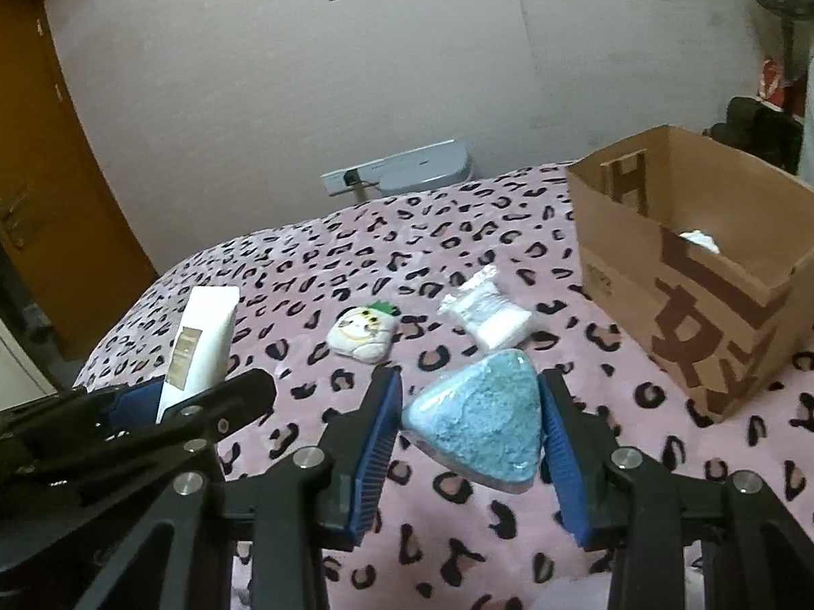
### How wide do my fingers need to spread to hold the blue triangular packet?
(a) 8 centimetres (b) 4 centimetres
(b) 4 centimetres

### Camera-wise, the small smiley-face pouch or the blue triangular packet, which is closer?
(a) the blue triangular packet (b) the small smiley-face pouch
(a) the blue triangular packet

